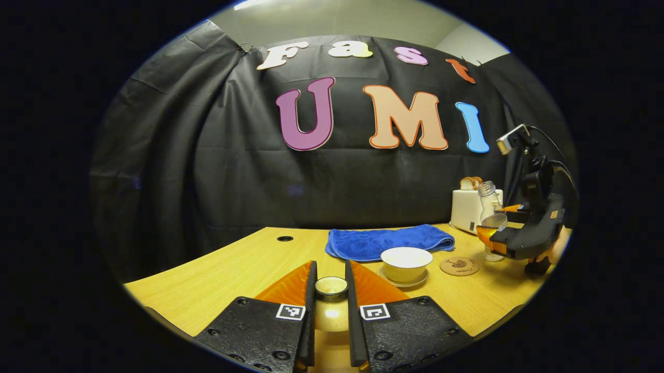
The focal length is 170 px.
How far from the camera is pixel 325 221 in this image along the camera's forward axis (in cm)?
63.4

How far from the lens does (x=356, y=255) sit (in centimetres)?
33.4

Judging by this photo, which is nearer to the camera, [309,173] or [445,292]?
[445,292]

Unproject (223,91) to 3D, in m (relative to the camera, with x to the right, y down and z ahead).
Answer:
(-0.489, -0.508, 0.506)

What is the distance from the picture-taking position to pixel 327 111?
1.626ft

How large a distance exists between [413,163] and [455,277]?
474 millimetres

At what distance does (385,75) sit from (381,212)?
68.3cm

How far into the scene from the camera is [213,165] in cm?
50.7

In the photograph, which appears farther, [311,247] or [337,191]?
[337,191]

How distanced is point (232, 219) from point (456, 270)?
0.724 metres

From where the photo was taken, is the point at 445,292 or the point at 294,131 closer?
the point at 445,292

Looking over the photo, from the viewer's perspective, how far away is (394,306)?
61mm

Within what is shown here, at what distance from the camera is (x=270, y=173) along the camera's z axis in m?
0.626

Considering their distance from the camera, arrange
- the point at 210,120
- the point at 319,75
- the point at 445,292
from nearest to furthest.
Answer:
the point at 445,292 → the point at 210,120 → the point at 319,75

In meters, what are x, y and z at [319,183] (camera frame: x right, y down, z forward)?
(-0.043, -0.028, 0.616)

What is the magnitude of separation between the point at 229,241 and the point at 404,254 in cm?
62.6

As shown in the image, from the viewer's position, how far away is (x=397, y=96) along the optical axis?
0.533m

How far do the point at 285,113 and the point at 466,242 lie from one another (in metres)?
0.812

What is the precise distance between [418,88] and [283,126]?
0.627 m

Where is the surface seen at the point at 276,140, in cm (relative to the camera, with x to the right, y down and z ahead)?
(-22.2, -22.6, 62.1)

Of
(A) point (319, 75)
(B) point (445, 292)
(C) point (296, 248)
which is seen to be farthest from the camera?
(A) point (319, 75)

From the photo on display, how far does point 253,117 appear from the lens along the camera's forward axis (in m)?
0.602

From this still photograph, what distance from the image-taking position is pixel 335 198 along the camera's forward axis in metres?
0.616
